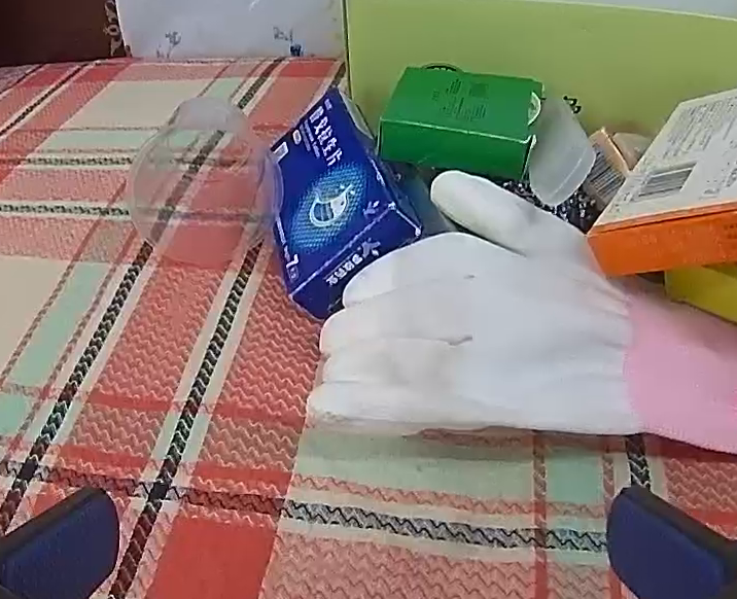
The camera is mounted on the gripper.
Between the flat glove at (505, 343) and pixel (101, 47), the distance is 46.8 cm.
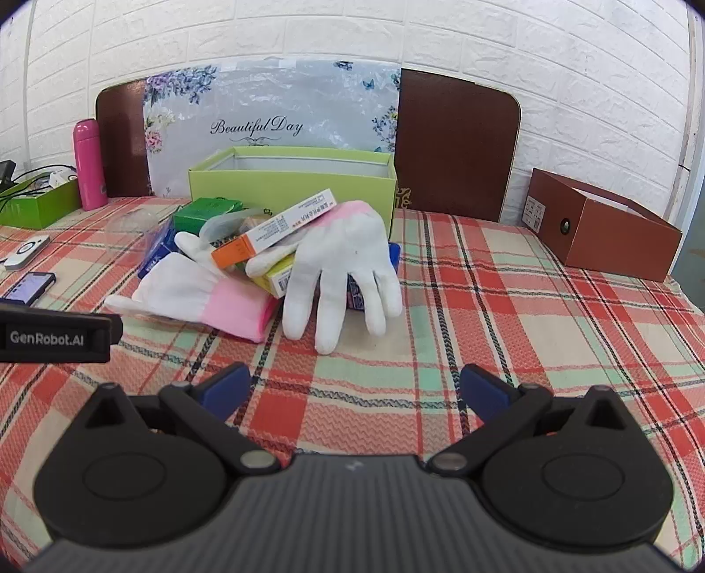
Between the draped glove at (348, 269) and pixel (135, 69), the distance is 64.3 cm.
